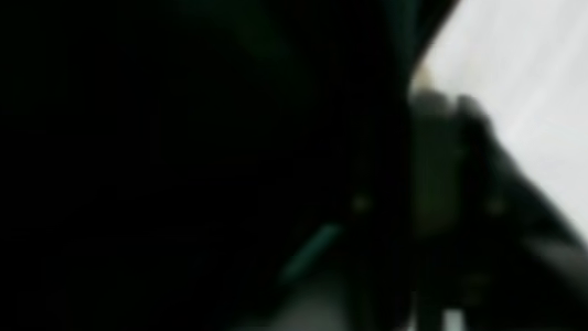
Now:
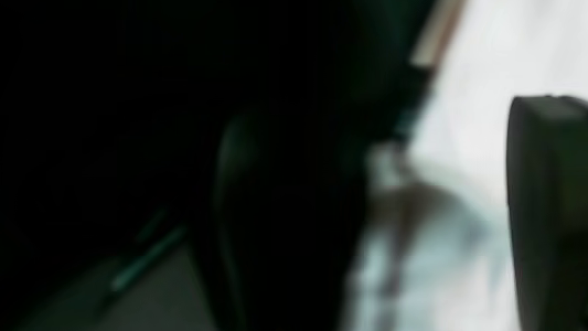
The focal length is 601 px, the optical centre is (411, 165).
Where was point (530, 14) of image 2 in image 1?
out of view
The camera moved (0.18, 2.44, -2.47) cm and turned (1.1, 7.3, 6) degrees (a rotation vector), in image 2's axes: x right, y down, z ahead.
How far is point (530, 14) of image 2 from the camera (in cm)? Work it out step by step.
In image 1: out of view, so can't triangulate
Depth by eye ~ 15.8 cm
